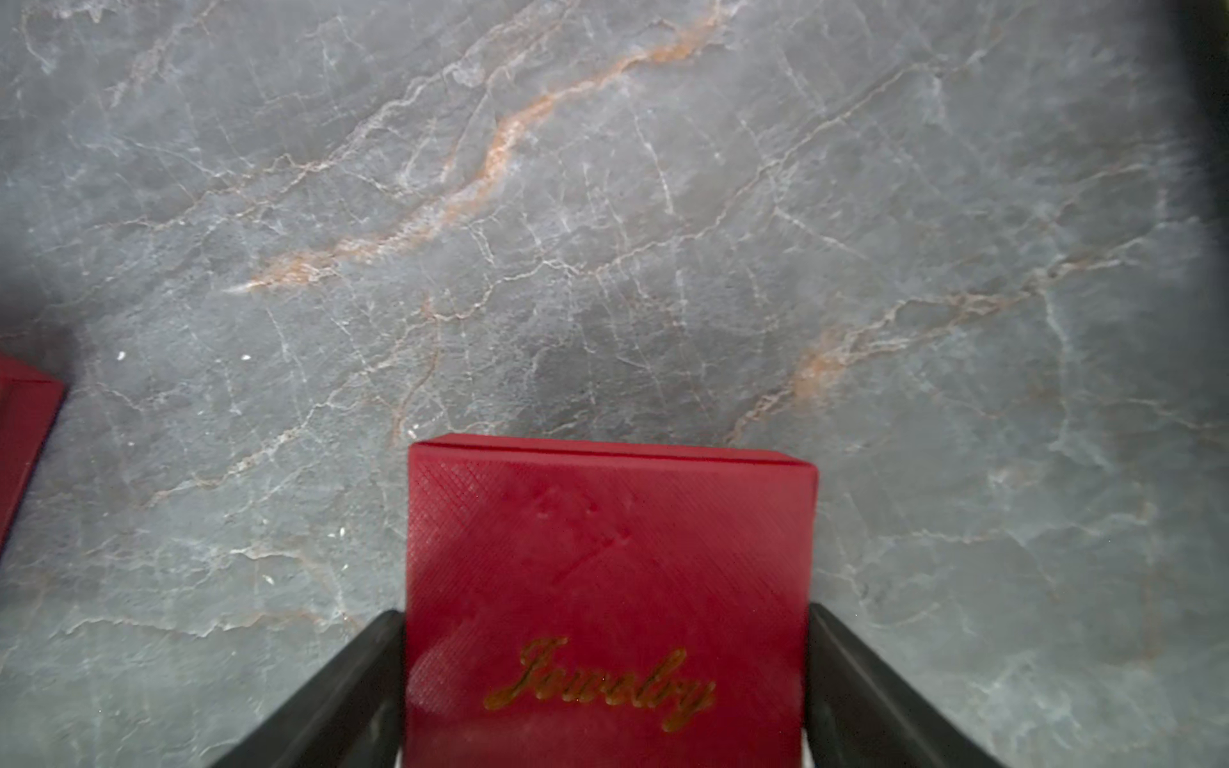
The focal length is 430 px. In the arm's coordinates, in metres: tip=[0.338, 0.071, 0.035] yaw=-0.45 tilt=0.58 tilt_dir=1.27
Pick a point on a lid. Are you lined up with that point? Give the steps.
Lid: at (609, 566)
Where the gripper would land: (605, 627)
Error right in the picture ≈ 0.002 m
Error up in the picture ≈ 0.017 m
Picture right, in the arm's axes = (cos(yaw), sin(yaw)) = (cos(-0.45), sin(-0.45)) = (0.900, -0.435)
Picture up, in the arm's axes = (-sin(yaw), cos(yaw)) = (0.435, 0.900)
Move = error right × picture right + error up × picture up = 0.002 × (0.900, -0.435) + 0.017 × (0.435, 0.900) = (0.009, 0.014) m
Goal = tip + move = (0.338, 0.071) + (0.009, 0.014) = (0.347, 0.085) m
Length of the move = √(0.009² + 0.014²) = 0.017 m
Lined up (within 0.02 m)? 0.017 < 0.02, so yes
